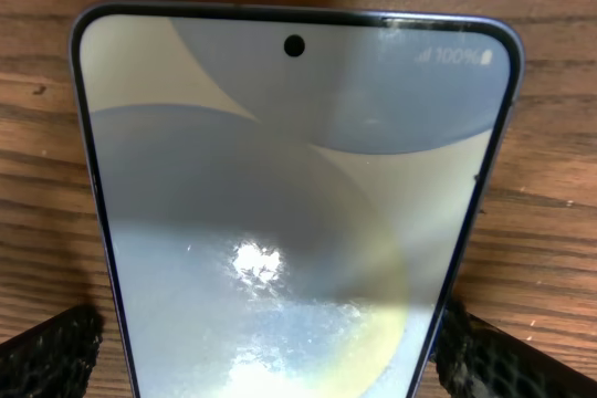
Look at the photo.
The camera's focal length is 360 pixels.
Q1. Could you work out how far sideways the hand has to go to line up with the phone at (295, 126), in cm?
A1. right by 0.5

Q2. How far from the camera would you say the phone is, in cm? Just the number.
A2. 6.9

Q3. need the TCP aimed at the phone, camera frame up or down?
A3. up

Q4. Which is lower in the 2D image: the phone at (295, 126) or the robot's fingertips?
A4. the robot's fingertips

